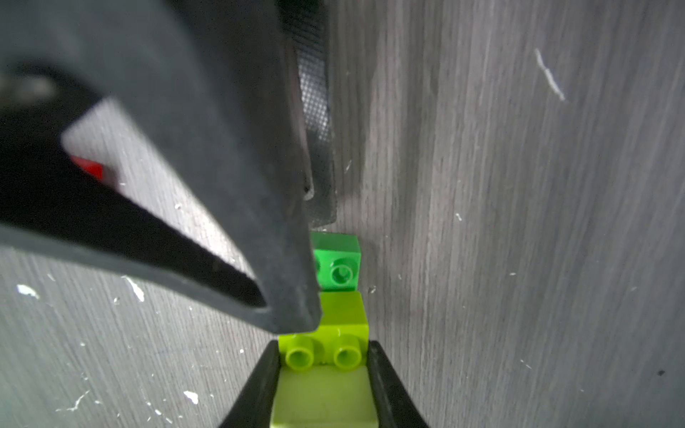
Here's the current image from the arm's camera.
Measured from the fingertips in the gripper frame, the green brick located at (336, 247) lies 0 centimeters to the right, 3 centimeters up and 2 centimeters forward.
